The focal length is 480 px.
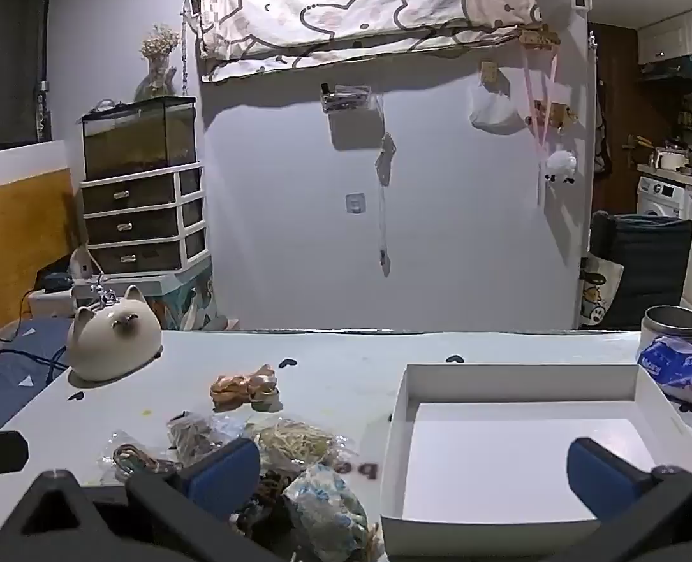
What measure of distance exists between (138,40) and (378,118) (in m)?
0.84

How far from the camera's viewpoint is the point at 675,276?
1290 millimetres

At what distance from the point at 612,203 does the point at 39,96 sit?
347.4 centimetres

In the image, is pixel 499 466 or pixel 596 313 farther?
pixel 596 313

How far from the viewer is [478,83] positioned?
1.19 meters

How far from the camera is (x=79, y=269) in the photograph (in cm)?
138.1

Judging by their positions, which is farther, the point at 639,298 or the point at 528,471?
the point at 639,298

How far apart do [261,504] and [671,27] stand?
330.4 cm

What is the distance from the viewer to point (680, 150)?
2471 mm

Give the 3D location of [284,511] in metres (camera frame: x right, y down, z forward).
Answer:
(-0.061, 0.205, 0.391)

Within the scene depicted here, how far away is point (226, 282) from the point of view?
4.932ft

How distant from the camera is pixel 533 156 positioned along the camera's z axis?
1217 mm

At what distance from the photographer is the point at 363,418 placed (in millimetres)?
569

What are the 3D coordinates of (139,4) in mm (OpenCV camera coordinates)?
(-706, -910, 1259)

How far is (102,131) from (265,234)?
23.73 inches

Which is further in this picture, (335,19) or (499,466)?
(335,19)

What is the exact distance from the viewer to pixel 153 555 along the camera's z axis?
60 millimetres
